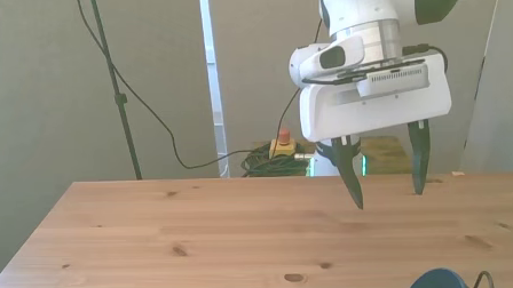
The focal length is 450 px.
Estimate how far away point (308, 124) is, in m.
0.561
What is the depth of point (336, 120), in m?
0.567
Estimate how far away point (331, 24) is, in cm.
56.6
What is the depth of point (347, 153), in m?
0.584
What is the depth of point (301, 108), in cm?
57.8
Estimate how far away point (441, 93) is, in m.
0.587
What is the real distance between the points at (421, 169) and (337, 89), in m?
0.160
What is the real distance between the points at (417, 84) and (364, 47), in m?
0.094
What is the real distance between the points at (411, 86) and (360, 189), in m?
0.147
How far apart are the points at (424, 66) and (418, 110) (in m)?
0.055
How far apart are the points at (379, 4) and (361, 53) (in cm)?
6.0
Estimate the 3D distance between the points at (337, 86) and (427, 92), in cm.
12.3
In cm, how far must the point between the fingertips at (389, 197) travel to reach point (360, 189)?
5.0
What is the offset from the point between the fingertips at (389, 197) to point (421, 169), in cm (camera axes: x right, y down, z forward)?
4.0, -3.7, -1.0
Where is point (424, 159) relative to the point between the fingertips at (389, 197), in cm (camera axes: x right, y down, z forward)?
4.3, -5.0, -1.1
